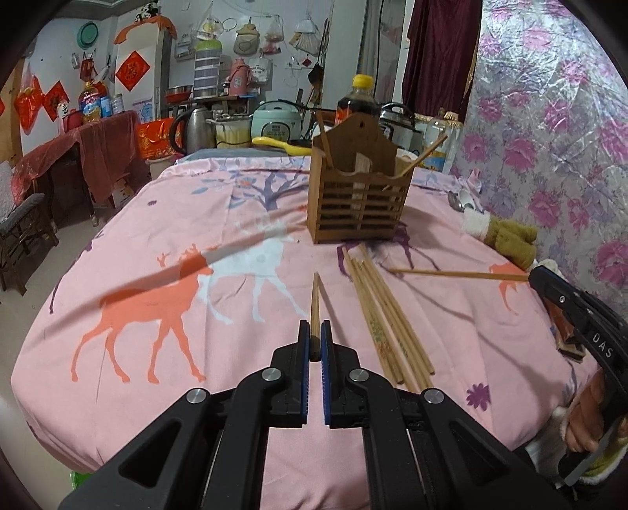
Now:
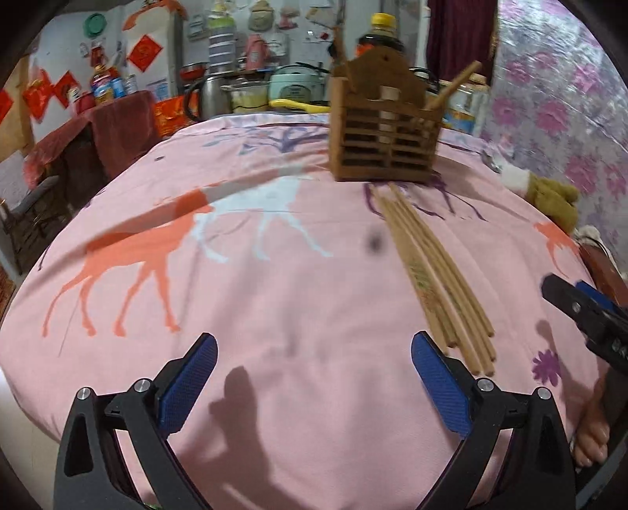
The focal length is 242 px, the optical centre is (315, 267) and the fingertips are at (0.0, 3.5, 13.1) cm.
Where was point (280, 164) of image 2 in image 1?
[265, 223]
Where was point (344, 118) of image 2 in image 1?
[321, 190]
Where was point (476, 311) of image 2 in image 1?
[421, 356]
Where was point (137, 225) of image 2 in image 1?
[147, 283]
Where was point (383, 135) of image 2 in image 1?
[355, 203]
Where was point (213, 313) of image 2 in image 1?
[228, 366]
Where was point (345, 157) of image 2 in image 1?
[322, 223]
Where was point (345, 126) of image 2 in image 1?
[322, 197]
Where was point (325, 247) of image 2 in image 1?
[306, 310]
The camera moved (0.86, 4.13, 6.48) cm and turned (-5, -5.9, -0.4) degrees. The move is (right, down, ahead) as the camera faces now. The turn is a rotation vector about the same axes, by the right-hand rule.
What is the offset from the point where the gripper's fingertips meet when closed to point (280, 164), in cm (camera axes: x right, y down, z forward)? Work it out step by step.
Match in image 1: (265, 223)
Lens distortion: too large to triangulate
Depth: about 31.6 cm
Right of the camera: about -5.0 cm
Down from the camera: about -14.5 cm
Offset = (right, down, depth) - fingertips = (-5.0, -14.5, 31.6) - (0.0, 3.5, 13.1) = (-5.0, -18.0, 18.5) cm
If I closed now, would that point be between the fingertips? no
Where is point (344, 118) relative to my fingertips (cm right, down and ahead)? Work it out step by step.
Match in image 1: (321, 190)
Lens distortion: too large to triangulate
Depth: about 24.0 cm
Right of the camera: about 3.3 cm
Down from the camera: about -17.2 cm
Offset = (right, down, depth) - fingertips = (3.3, -17.2, 24.0) - (0.0, 3.5, 13.1) = (3.3, -20.7, 10.9) cm
If I closed now, would that point be between the fingertips? no
